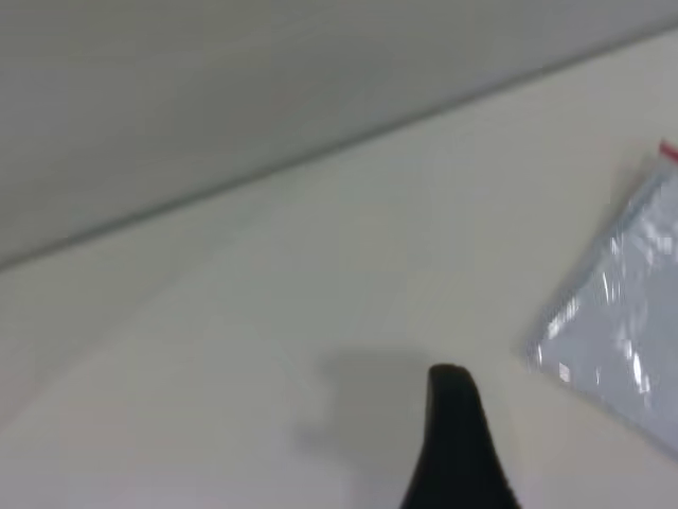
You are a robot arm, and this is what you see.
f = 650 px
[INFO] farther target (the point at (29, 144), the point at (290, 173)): The point at (290, 173)
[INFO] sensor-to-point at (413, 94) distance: 0.63 metres
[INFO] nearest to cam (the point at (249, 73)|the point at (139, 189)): The point at (249, 73)
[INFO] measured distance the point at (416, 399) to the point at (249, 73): 0.32 metres
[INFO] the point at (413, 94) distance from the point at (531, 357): 0.27 metres
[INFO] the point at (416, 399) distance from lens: 0.60 metres
